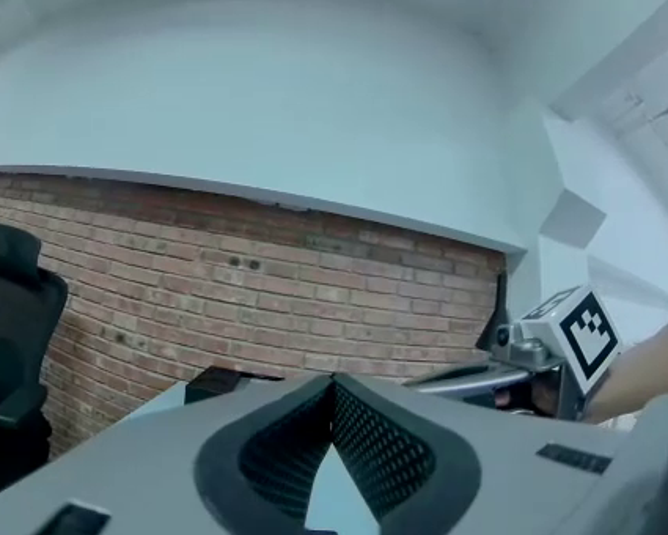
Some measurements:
<question>Give the 3D distance separating pixel (392, 295) and pixel (429, 169).
[1] 489 millimetres [2] 240 millimetres [3] 168 millimetres [4] 343 millimetres</question>
<answer>[1]</answer>
<question>At what distance from the camera does pixel (150, 361) appear?
[1] 674 millimetres [2] 317 millimetres [3] 1431 millimetres [4] 3041 millimetres</question>
<answer>[1]</answer>
<question>Estimate depth: pixel (126, 224).
[1] 725 millimetres [2] 1243 millimetres [3] 422 millimetres</question>
<answer>[1]</answer>
<question>Pixel (456, 52) vs pixel (429, 169): how much deeper into the scene is the first?
[1] 198 millimetres [2] 103 millimetres [3] 54 millimetres</question>
<answer>[1]</answer>
<question>Depth-wise, how much farther is pixel (392, 295) than pixel (234, 161)?
[1] 152 millimetres [2] 105 millimetres</question>
<answer>[1]</answer>
<question>Work out how far pixel (299, 59) is from the camera's viewpoint.
[1] 802 millimetres [2] 1200 millimetres</question>
<answer>[1]</answer>
<question>In three-dimensional space, how far apart are pixel (456, 52) and pixel (299, 59)?
[1] 975 millimetres [2] 1436 millimetres [3] 2117 millimetres</question>
<answer>[1]</answer>
